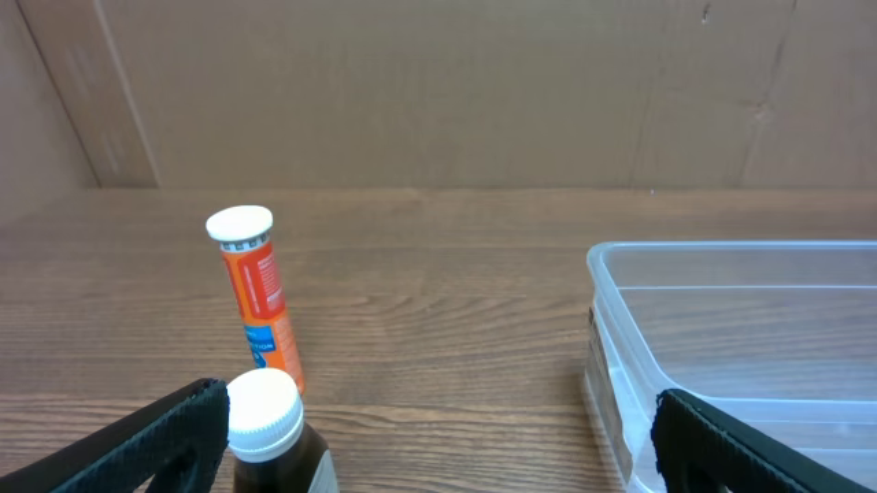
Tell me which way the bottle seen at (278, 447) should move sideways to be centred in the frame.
right
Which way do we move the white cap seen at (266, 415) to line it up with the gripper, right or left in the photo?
right
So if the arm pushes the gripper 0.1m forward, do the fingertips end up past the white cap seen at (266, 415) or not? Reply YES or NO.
YES
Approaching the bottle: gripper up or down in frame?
down
